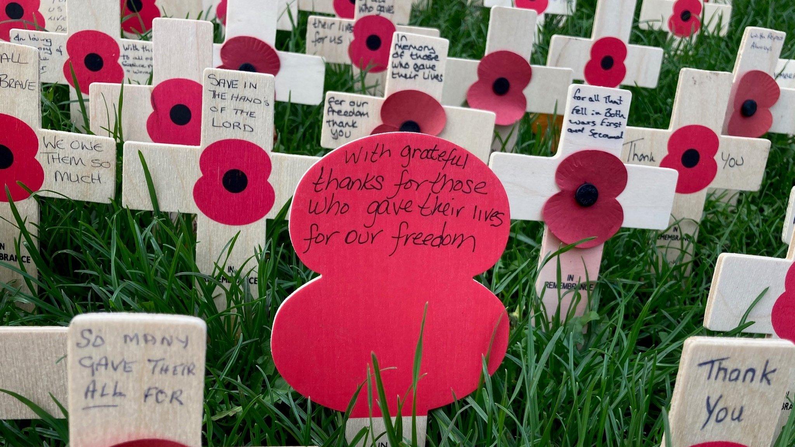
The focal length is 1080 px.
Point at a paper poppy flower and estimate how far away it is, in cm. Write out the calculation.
Pixel: (587, 198)
Opposite edges: (572, 243), (602, 150)
Apparent size = sqrt((602 - 572)**2 + (243 - 150)**2) = 98 px
True size ~ 3.8 cm
Distance = focal length * true size / apparent size = 1080 * 3.8 / 98 = 41.9 cm
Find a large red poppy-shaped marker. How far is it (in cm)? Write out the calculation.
Pixel: (393, 274)
Opposite edges: (359, 417), (424, 135)
Apparent size = sqrt((424 - 359)**2 + (417 - 135)**2) = 289 px
True size ~ 9.3 cm
Distance = focal length * true size / apparent size = 1080 * 9.3 / 289 = 34.8 cm
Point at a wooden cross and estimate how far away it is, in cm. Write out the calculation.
Pixel: (584, 193)
Opposite edges: (552, 316), (607, 89)
Apparent size = sqrt((607 - 552)**2 + (316 - 89)**2) = 234 px
True size ~ 9.2 cm
Distance = focal length * true size / apparent size = 1080 * 9.2 / 234 = 42.5 cm
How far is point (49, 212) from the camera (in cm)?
44.5
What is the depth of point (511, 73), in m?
0.57
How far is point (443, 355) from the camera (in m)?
0.35
